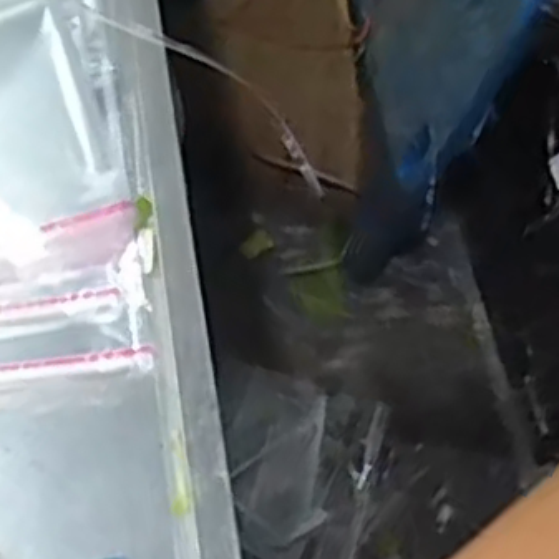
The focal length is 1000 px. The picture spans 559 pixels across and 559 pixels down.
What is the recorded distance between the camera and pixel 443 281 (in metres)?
1.450

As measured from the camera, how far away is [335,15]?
50.36 inches

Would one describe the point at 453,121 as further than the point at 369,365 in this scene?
No

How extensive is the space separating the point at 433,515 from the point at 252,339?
323 millimetres

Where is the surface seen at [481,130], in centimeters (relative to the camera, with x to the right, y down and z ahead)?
(21.2, -15.8, 106.7)

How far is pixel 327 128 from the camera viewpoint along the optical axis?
56.21 inches

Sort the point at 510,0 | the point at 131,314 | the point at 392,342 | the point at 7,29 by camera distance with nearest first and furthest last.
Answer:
1. the point at 131,314
2. the point at 7,29
3. the point at 510,0
4. the point at 392,342

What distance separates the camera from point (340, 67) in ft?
4.372

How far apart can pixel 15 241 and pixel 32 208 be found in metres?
0.020

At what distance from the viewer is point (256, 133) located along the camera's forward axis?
55.45 inches

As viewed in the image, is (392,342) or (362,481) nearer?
(362,481)

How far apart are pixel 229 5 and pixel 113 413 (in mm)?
954

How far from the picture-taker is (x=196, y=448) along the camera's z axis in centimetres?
46.0

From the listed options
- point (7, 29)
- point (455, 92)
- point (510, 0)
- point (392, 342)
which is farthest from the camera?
point (392, 342)

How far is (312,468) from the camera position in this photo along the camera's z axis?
130.0 centimetres

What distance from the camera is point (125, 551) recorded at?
453mm

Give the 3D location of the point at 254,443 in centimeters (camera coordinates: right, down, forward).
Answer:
(-3.3, 20.9, 128.1)

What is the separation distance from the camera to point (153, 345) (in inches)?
19.60

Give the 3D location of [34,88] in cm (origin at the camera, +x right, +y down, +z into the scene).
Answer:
(-13.9, -10.8, 55.2)

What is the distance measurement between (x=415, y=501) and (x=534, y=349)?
0.242 meters

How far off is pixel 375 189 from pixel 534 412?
14.42 inches

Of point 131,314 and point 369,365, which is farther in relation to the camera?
point 369,365

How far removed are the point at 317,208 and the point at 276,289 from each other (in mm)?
133
